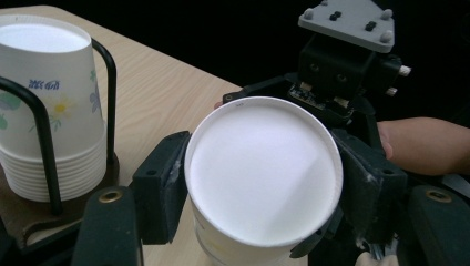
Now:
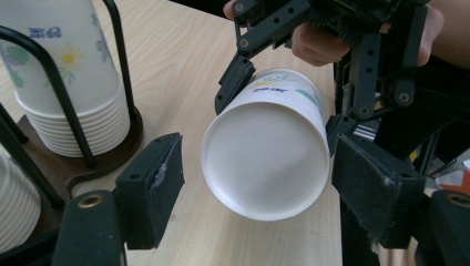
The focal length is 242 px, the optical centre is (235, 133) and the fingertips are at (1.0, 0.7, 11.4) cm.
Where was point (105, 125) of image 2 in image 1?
[81, 171]
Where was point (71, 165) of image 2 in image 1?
[34, 211]
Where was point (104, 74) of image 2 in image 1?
[91, 123]
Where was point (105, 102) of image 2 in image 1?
[87, 149]
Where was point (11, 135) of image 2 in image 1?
out of view
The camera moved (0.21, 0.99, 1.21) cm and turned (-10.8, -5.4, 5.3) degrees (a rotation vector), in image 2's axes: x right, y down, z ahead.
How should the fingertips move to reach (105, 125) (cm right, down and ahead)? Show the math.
Match in image 1: (81, 171)
Lens distortion: small, but the shift is too small to rely on once the turn is undone
Estimated depth ≈ 19.6 cm
Right of the camera = (x − centre x) × depth ÷ focal length = (105 − 235) × 19.6 ÷ 242 = -10.5 cm
Down from the camera = (y − centre y) × depth ÷ focal length = (125 − 133) × 19.6 ÷ 242 = -0.6 cm
Offset = (right, down, depth) − fingertips = (-10.5, -0.6, 19.6) − (1.0, 0.7, 11.4) = (-11.5, -1.3, 8.2) cm
Would closing now pinch that exact spot? no
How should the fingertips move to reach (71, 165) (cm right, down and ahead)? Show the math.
Match in image 1: (34, 211)
Lens distortion: small
With the camera's turn undone = (34, 211) rotated by (10.8, 5.4, -5.3) degrees = (83, 175)
Disparity in x = 83 − 71 = 12 px
Pixels from centre = 83 − 235 = -152 px
Depth = (focal length × move right − pixels from centre × move ahead) ÷ disparity = (242 × 0.21 − (-152) × 1.21) ÷ 12 = (50.82 − (-183.92)) ÷ 12 = 234.74 ÷ 12 = 19.6 cm
Right of the camera ≈ -13.4 cm
Down from the camera ≈ 2.7 cm
Offset = (right, down, depth) − fingertips = (-13.4, 2.7, 19.6) − (1.0, 0.7, 11.4) = (-14.4, 2.0, 8.2) cm
Would closing now pinch that exact spot? no
